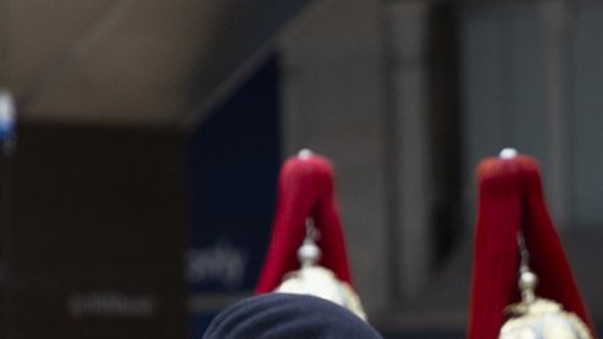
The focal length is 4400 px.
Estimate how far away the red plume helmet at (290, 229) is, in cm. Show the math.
Opposite edges: (315, 152), (256, 292)
Actual size ≈ 41.1 cm
Size in pixels = √((315 − 256)² + (292 − 152)²) = 152 px
Distance from the camera = focal length × actual size ÷ size in pixels = 4400 × 41.1 ÷ 152 = 1189.7 cm
